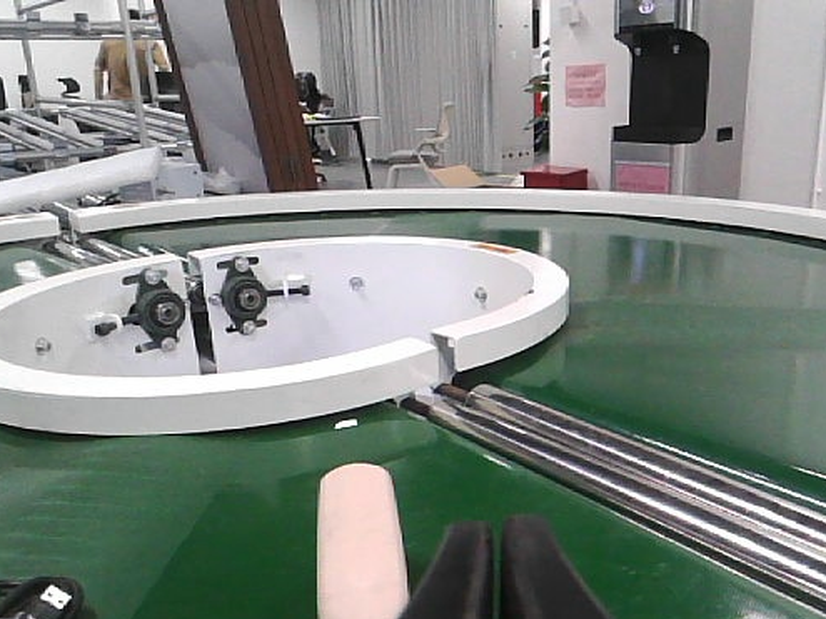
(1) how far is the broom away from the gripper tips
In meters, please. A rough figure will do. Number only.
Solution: 0.24
